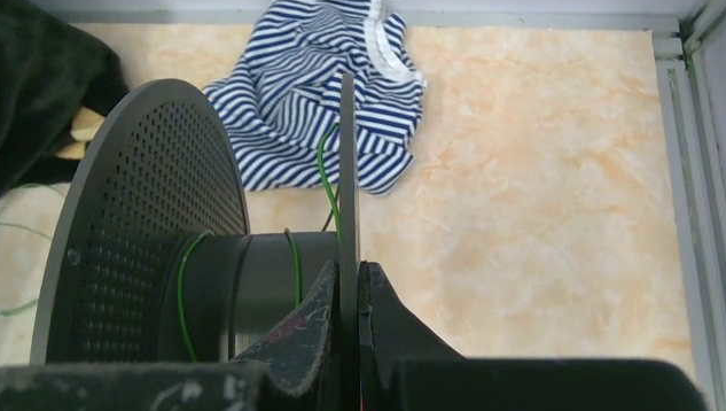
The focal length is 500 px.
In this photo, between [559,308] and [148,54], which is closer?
[559,308]

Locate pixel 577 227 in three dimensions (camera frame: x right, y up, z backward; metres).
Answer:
(0.207, -0.022, -0.474)

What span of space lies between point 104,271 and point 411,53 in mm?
474

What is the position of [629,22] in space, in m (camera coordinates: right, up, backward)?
(0.303, 0.208, -0.552)

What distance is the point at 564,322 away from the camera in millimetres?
449

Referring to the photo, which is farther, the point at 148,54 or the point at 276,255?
the point at 148,54

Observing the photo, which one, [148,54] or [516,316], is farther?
[148,54]

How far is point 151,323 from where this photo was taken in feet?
0.492

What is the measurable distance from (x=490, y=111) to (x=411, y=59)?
103 mm

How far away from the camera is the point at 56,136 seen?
1.718 feet

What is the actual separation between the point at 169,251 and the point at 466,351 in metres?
0.346

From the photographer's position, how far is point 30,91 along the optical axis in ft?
1.604

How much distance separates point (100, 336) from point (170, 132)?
0.070 meters

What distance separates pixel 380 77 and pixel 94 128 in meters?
0.311

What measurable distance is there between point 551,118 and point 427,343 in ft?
1.573

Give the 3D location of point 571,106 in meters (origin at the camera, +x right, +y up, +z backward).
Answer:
(0.219, 0.104, -0.515)

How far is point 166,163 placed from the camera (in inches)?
6.38

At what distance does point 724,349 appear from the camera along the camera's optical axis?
44.4 centimetres

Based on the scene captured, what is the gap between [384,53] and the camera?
527 millimetres

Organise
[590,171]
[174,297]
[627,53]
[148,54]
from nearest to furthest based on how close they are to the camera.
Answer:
[174,297] → [590,171] → [627,53] → [148,54]

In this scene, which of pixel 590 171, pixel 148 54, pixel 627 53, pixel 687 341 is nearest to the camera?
pixel 687 341

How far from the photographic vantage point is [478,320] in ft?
1.493

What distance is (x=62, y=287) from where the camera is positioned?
0.111 meters
